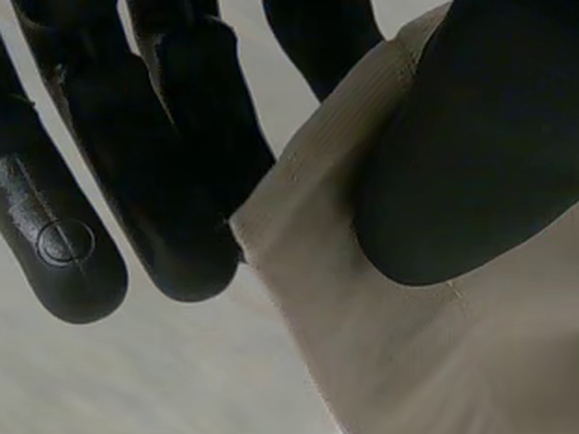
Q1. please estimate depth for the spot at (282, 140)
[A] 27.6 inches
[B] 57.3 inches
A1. [A]

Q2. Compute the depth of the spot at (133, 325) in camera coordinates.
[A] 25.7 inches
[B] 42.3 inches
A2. [A]

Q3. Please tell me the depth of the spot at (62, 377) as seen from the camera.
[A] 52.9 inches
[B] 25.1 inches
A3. [B]

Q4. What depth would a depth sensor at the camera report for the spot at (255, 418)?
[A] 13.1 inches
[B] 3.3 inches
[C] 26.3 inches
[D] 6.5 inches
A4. [C]

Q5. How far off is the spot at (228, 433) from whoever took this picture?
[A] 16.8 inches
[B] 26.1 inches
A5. [B]

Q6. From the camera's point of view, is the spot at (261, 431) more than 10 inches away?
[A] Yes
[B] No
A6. [A]

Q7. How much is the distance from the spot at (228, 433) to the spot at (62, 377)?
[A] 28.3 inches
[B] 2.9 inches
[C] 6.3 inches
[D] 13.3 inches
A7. [C]

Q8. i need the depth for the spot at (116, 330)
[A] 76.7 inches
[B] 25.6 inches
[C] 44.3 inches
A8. [B]

